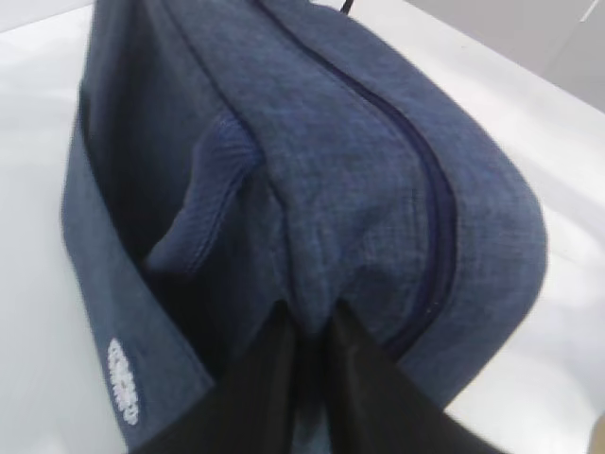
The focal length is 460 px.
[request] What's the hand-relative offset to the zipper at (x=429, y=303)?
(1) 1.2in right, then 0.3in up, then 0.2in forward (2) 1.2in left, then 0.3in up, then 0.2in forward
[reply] (1)
